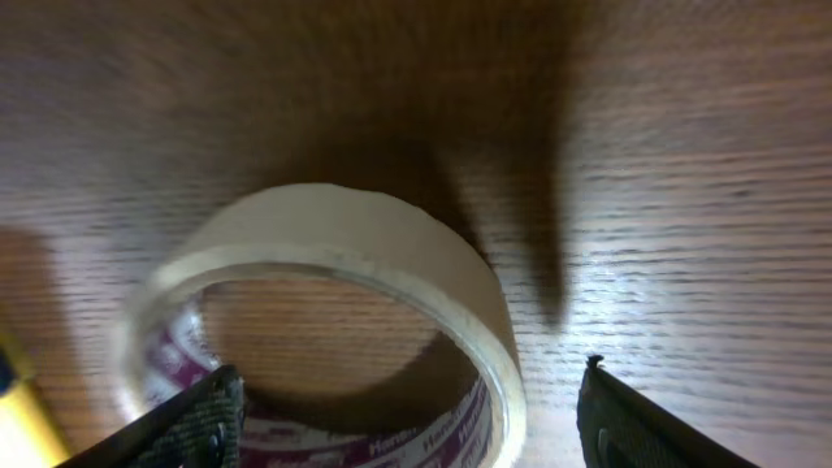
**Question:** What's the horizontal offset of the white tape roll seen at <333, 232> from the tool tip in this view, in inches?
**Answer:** Laterally, the white tape roll seen at <333, 232> lies away from the gripper tips by 0.5 inches left.

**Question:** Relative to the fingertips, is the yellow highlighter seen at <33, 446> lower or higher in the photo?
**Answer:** The yellow highlighter seen at <33, 446> is lower in the photo.

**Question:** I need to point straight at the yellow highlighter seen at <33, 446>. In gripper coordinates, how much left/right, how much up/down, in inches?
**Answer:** To center the yellow highlighter seen at <33, 446> on the tool axis, the gripper moves 4.7 inches left and 1.8 inches down.

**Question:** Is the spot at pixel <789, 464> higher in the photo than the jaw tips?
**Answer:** No.

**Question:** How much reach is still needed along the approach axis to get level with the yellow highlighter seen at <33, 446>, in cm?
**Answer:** The remaining forward travel before the fingers are even with the yellow highlighter seen at <33, 446> is 1.9 centimetres.

